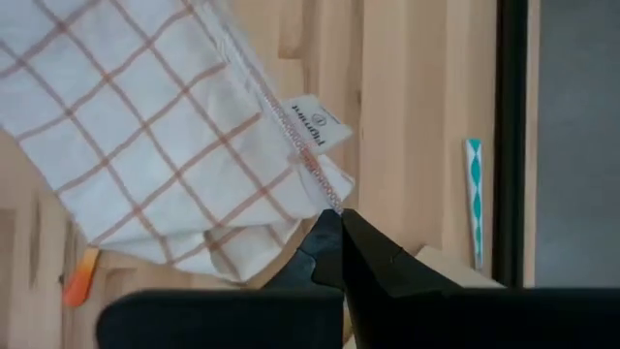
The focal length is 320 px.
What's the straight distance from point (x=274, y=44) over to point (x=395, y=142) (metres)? 0.164m
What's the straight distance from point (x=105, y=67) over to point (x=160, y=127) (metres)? 0.089m
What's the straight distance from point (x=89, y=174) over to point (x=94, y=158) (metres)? 0.017m
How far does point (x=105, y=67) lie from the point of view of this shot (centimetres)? 33.0cm
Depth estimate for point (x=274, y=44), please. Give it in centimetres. 33.0cm
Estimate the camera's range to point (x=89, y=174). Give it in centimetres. 32.8cm
